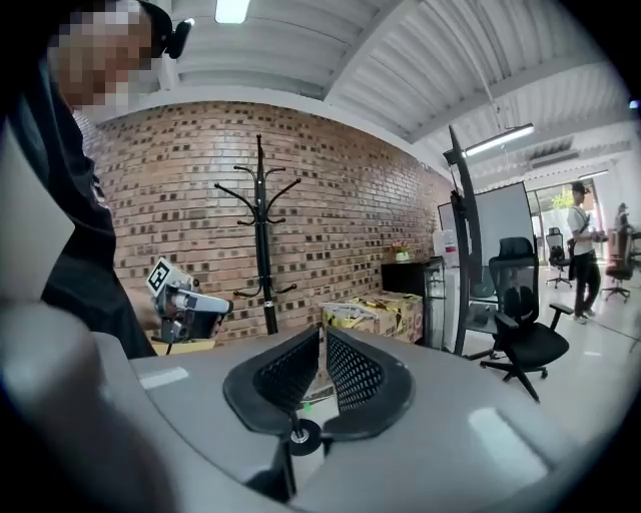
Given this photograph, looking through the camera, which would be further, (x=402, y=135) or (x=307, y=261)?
(x=402, y=135)

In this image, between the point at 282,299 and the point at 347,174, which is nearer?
the point at 282,299

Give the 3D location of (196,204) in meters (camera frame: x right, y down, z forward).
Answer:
(-0.744, -0.281, 0.716)

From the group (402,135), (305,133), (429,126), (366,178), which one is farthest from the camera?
(402,135)

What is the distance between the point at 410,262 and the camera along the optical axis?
44.10 inches

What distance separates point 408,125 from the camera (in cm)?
167.5

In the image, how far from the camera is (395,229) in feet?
4.669

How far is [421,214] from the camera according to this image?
5.573 ft

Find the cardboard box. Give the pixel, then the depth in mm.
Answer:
[386,312], 793 mm

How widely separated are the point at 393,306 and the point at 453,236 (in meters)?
1.224

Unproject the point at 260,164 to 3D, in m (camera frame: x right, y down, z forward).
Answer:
(-0.298, -0.419, 0.633)

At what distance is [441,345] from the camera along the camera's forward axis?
44.03 inches

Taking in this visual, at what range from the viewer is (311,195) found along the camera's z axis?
105.0cm

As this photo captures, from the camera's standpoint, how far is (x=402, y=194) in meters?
1.544

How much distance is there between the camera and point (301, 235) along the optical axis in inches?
39.23

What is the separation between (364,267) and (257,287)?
2.660 ft

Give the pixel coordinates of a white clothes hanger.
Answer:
(348, 308)

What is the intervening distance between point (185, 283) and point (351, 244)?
1054mm

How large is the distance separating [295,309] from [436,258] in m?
1.213
